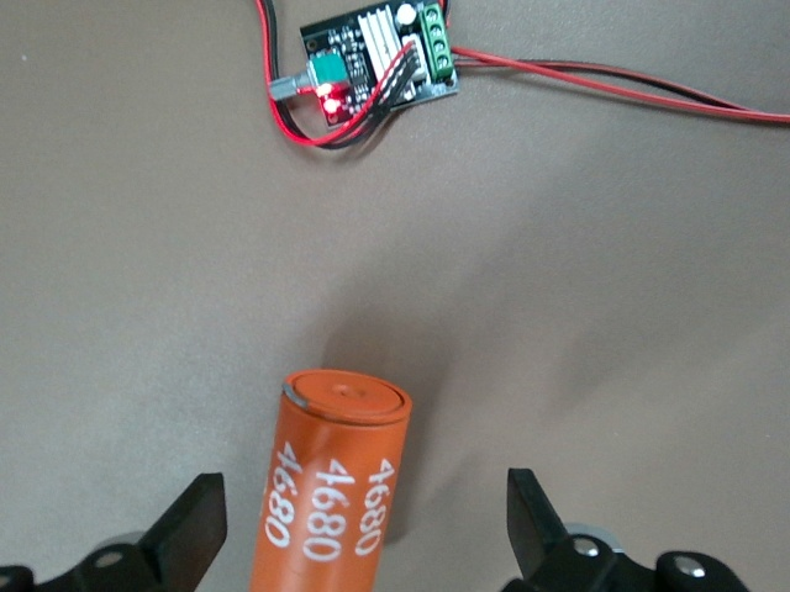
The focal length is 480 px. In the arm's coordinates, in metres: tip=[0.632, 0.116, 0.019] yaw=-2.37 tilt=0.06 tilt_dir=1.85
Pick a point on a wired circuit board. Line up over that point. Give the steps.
Wired circuit board: pixel (365, 36)
Spot straight below the gripper: (368, 482)
Offset right in the image ~ 0.001 m
Offset up in the image ~ 0.152 m
Image right, in the arm's axes = (cos(yaw), sin(yaw)) = (cos(-2.37), sin(-2.37)) = (-0.717, -0.697)
Image up, in the arm's axes = (-sin(yaw), cos(yaw)) = (0.697, -0.717)
Move = offset right * image right + offset up * image up = 0.001 * (-0.717, -0.697) + 0.152 * (0.697, -0.717) = (0.105, -0.110) m
New position = tip + move = (0.632, 0.116) + (0.105, -0.110) = (0.737, 0.006) m
Length of the move = sqrt(0.105**2 + (-0.110)**2) = 0.152 m
Lined up to begin with (within 0.02 m)? 0.152 >= 0.02, so no
